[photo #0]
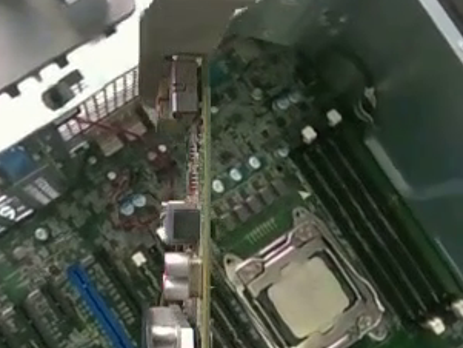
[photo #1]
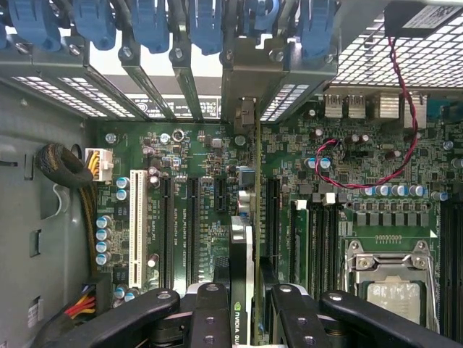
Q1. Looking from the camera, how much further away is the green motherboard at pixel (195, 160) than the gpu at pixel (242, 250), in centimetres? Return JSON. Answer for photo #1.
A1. {"estimate_cm": 8.4}

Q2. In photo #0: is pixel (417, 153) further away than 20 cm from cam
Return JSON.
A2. {"estimate": true}

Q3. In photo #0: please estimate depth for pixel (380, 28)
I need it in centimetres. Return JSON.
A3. {"estimate_cm": 32.5}

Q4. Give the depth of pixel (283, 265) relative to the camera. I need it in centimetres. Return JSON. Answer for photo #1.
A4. {"estimate_cm": 22.3}

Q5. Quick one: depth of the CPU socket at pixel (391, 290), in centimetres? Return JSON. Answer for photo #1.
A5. {"estimate_cm": 22.1}

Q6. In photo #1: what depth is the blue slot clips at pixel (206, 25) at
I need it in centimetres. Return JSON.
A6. {"estimate_cm": 10.0}

